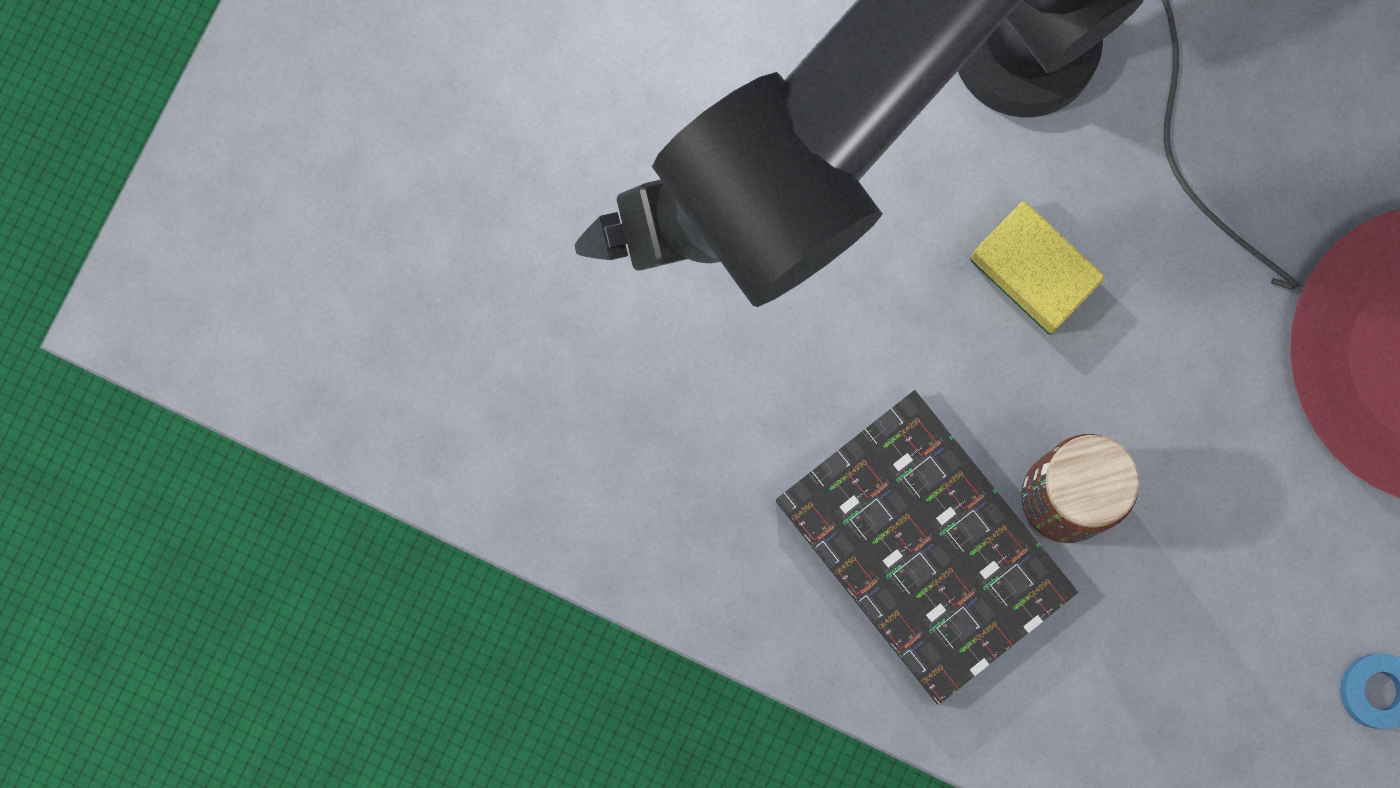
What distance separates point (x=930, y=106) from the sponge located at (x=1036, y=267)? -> I get 18 centimetres.
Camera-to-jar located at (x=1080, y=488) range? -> Roughly 193 centimetres from the viewpoint.
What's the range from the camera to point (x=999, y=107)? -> That's 209 centimetres.
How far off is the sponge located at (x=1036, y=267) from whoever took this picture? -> That's 205 centimetres.
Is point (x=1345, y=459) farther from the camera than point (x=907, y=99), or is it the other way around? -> My answer is point (x=1345, y=459).
